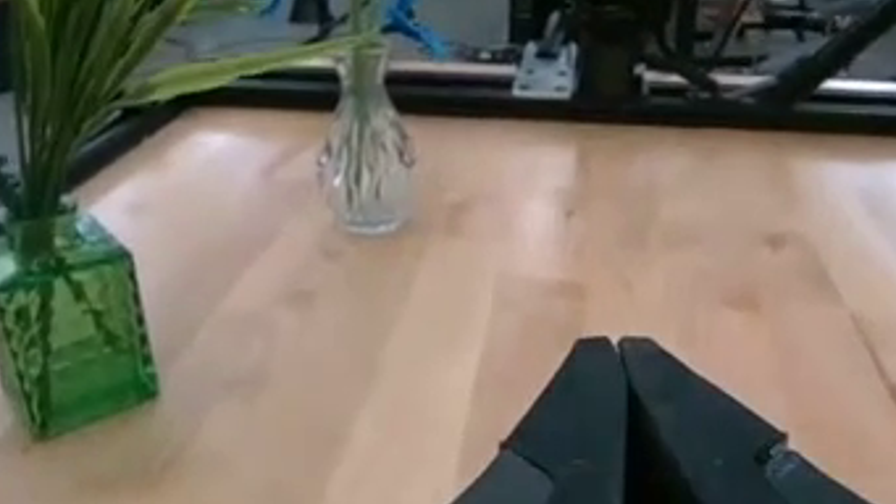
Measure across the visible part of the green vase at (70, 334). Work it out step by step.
Real span ≈ 8.9 cm
Opposite edges: (34, 218), (97, 418)
Span in pixels = √((97 - 34)² + (418 - 218)²) = 210 px
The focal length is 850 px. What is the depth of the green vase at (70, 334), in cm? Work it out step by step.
Depth = focal length × real span / span in pixels = 850 × 8.9 / 210 = 36.0 cm
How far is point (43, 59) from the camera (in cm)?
29.4
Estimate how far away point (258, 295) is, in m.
0.469
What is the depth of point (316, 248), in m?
0.526
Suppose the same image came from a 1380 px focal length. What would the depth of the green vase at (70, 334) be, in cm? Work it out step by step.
Depth = focal length × real span / span in pixels = 1380 × 8.9 / 210 = 58.5 cm
